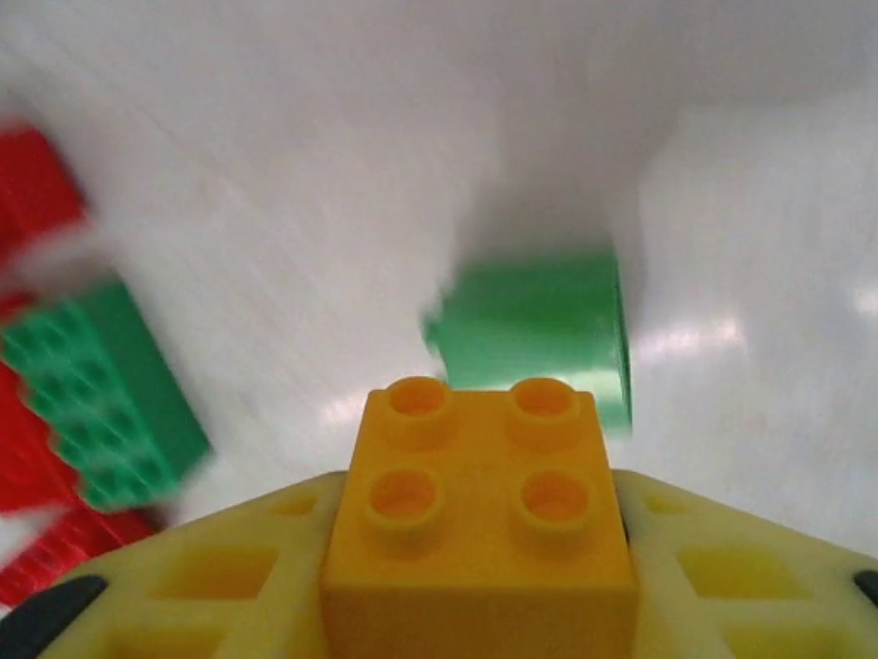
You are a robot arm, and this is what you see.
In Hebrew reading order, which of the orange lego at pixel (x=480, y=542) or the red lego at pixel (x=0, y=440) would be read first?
The orange lego
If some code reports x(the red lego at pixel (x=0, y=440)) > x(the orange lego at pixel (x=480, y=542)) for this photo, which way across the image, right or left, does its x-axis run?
Left
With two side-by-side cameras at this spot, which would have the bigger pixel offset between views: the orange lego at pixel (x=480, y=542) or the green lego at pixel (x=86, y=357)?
The orange lego
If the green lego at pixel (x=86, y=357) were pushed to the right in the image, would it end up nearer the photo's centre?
Yes
